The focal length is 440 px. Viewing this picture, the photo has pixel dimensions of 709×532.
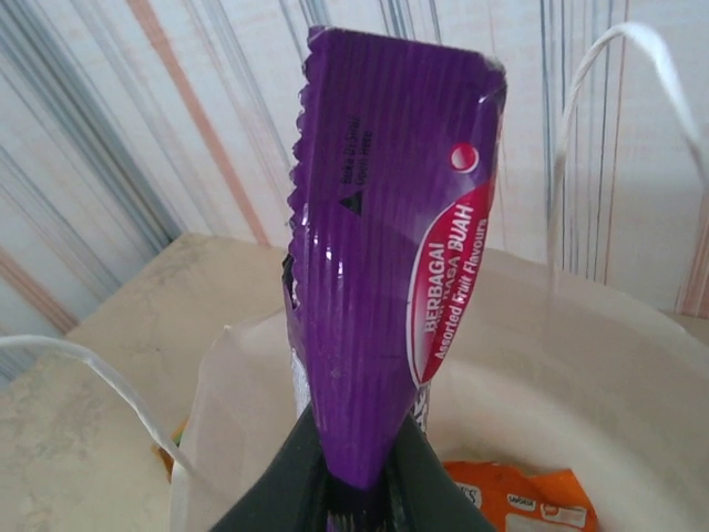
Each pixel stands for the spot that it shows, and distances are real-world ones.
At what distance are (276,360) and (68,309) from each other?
2.563ft

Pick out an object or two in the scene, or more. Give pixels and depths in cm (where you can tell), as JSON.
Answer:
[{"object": "orange-red packet", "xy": [521, 501]}, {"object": "purple packet", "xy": [382, 266], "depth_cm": 6.6}, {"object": "thin white loop handle", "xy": [587, 100], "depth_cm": 35.5}]

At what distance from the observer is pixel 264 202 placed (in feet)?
2.280

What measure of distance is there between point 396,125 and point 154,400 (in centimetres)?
60.9

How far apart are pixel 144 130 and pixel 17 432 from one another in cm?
49.5

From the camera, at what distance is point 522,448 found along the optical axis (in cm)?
27.2

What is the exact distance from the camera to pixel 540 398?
9.71 inches

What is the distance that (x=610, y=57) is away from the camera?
327 millimetres

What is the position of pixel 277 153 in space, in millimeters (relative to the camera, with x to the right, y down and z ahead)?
(-102, -151, 599)

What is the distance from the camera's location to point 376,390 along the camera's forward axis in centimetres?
6.9

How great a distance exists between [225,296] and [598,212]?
53.4 cm

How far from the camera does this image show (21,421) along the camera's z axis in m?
0.621

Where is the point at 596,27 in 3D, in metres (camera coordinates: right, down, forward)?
(0.181, -0.174, 0.319)

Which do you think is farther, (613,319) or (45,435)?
(45,435)

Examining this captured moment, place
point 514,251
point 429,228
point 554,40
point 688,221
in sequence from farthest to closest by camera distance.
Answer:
point 514,251 > point 688,221 > point 554,40 > point 429,228

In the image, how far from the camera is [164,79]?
2.028ft

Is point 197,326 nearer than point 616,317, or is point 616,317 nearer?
point 616,317

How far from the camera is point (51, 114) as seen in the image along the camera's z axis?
74.8 centimetres
